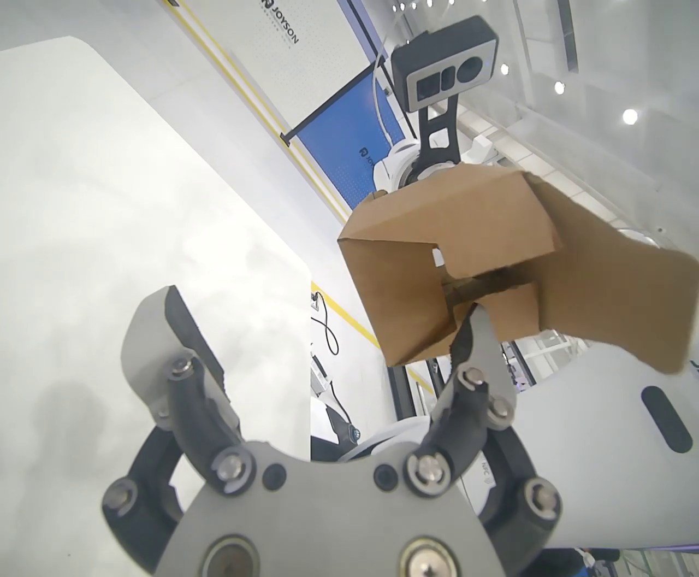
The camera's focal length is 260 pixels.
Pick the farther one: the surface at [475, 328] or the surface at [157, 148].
It's the surface at [157, 148].
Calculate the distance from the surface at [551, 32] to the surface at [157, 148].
About 5599mm.
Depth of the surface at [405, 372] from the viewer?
2646mm, roughly.
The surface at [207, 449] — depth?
That's 60mm.
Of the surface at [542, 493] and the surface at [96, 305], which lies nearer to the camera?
Pretty sure it's the surface at [542, 493].
